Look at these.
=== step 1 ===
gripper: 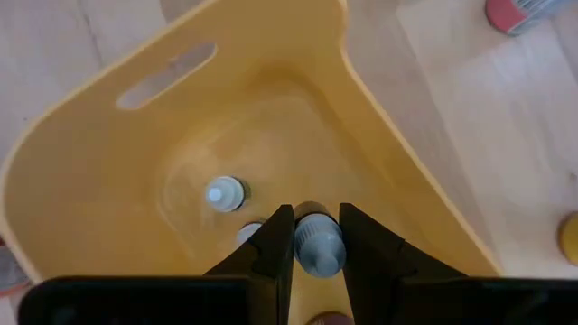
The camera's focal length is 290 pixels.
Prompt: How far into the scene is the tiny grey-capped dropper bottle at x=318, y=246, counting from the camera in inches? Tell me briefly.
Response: The camera is 3.4 in from the tiny grey-capped dropper bottle at x=318, y=246.

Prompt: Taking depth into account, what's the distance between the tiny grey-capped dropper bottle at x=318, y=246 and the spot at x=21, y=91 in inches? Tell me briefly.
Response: Best guess: 8.4 in.

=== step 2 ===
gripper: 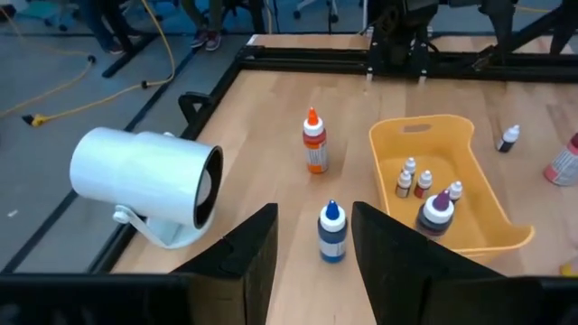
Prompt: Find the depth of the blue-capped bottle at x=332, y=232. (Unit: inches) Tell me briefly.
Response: 12.5 in from the camera.

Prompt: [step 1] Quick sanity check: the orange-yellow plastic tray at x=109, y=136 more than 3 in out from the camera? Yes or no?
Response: Yes.

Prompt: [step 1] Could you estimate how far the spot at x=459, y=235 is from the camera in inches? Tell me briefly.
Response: Its depth is about 5.2 in.

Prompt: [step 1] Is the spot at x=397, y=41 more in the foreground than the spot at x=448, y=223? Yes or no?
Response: No.

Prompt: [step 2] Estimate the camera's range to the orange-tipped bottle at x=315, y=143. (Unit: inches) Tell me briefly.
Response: Approximately 16.8 in.

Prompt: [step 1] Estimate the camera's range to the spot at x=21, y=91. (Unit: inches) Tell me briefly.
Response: About 7.2 in from the camera.

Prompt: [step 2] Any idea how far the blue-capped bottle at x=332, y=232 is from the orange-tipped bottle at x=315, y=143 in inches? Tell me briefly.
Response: I get 5.9 in.

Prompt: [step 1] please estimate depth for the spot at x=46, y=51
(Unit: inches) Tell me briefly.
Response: Depth: 7.3 in.

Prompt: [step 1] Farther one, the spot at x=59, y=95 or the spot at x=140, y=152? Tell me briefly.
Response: The spot at x=59, y=95 sits farther back.

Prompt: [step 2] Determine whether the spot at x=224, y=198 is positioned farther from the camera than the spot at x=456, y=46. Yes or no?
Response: No.

